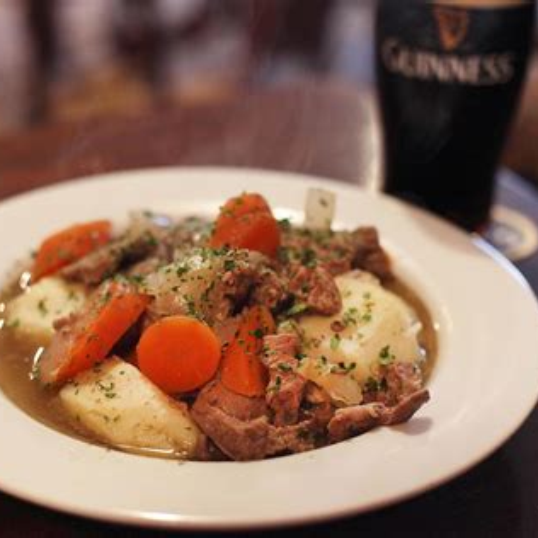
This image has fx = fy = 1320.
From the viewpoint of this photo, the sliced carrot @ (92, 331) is 0.531 meters away.
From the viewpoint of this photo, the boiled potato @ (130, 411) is 0.505 meters away.
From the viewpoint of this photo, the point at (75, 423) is 0.516 meters away.
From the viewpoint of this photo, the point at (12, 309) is 0.584 meters away.
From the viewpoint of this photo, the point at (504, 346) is 0.528 meters away.
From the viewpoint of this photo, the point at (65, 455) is 0.468 meters away.
